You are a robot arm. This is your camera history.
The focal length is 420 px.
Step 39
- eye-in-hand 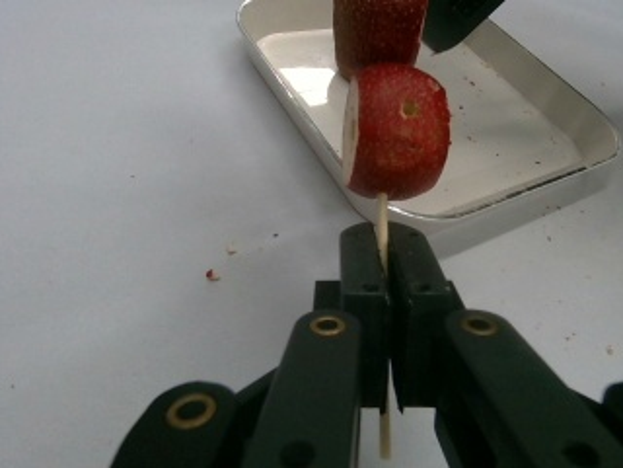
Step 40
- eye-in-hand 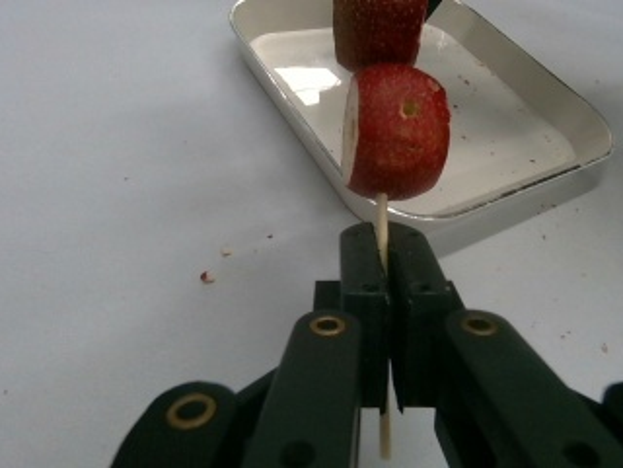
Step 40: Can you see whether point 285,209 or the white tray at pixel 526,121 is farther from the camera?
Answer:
the white tray at pixel 526,121
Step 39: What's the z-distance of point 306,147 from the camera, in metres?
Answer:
about 0.175 metres
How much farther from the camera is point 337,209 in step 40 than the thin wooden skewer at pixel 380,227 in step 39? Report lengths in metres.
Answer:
0.064 metres
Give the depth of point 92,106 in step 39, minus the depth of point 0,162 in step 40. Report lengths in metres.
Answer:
0.023 metres
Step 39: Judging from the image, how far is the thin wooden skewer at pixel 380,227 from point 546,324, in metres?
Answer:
about 0.088 metres
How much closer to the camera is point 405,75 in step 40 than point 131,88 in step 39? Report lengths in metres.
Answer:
0.090 metres
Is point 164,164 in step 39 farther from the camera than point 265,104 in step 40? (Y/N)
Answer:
N
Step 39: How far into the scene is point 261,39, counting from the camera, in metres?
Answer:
about 0.212 metres
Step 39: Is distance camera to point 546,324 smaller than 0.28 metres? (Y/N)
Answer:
Y
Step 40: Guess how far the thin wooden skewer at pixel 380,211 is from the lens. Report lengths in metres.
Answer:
about 0.094 metres
